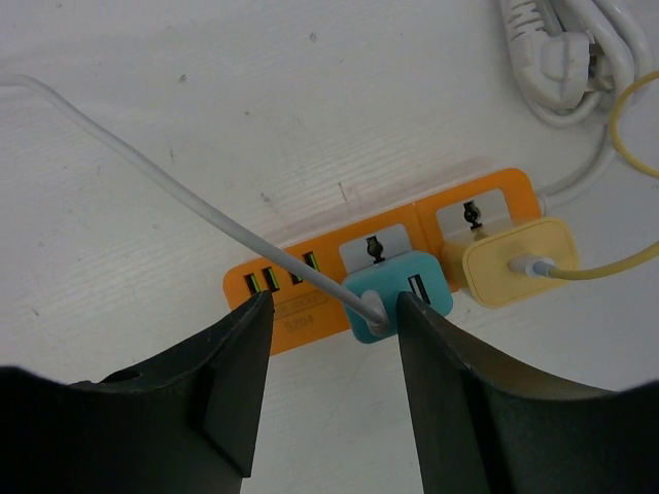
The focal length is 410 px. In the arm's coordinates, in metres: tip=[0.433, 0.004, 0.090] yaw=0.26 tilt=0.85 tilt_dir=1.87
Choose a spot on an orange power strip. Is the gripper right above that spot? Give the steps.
Orange power strip: pixel (309, 309)
Going straight down, the gripper lands at: (334, 302)
Offset right in the picture ≈ -0.015 m
Offset up in the picture ≈ -0.011 m
Picture right, in the arm's axes = (cos(yaw), sin(yaw)) = (cos(0.26), sin(0.26)) = (0.966, 0.257)
Picture up, in the arm's axes = (-sin(yaw), cos(yaw)) = (-0.257, 0.966)
Move = offset right × picture right + offset up × picture up = -0.015 × (0.966, 0.257) + (-0.011) × (-0.257, 0.966) = (-0.012, -0.014) m
Goal = tip + move = (0.433, 0.004) + (-0.012, -0.014) = (0.421, -0.010) m
Distance to move = √((-0.012)² + (-0.014)²) = 0.018 m
Lined up (within 0.02 m)? 0.018 < 0.02, so yes
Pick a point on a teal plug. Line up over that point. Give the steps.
Teal plug: pixel (392, 294)
Going straight down, the gripper lands at: (334, 302)
Offset right in the picture ≈ 0.021 m
Offset up in the picture ≈ 0.003 m
Picture right, in the arm's axes = (cos(yaw), sin(yaw)) = (cos(0.26), sin(0.26)) = (0.966, 0.257)
Picture up, in the arm's axes = (-sin(yaw), cos(yaw)) = (-0.257, 0.966)
Move = offset right × picture right + offset up × picture up = 0.021 × (0.966, 0.257) + 0.003 × (-0.257, 0.966) = (0.020, 0.008) m
Goal = tip + move = (0.433, 0.004) + (0.020, 0.008) = (0.453, 0.012) m
Distance to move = √(0.020² + 0.008²) = 0.022 m
Already lined up (within 0.02 m)? 0.022 ≥ 0.02, so no
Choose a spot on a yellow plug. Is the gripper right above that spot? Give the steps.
Yellow plug: pixel (520, 262)
Going straight down, the gripper lands at: (334, 302)
Offset right in the picture ≈ 0.067 m
Offset up in the picture ≈ 0.014 m
Picture right, in the arm's axes = (cos(yaw), sin(yaw)) = (cos(0.26), sin(0.26)) = (0.966, 0.257)
Picture up, in the arm's axes = (-sin(yaw), cos(yaw)) = (-0.257, 0.966)
Move = offset right × picture right + offset up × picture up = 0.067 × (0.966, 0.257) + 0.014 × (-0.257, 0.966) = (0.061, 0.031) m
Goal = tip + move = (0.433, 0.004) + (0.061, 0.031) = (0.494, 0.035) m
Distance to move = √(0.061² + 0.031²) = 0.068 m
Lined up (within 0.02 m)? 0.068 ≥ 0.02, so no
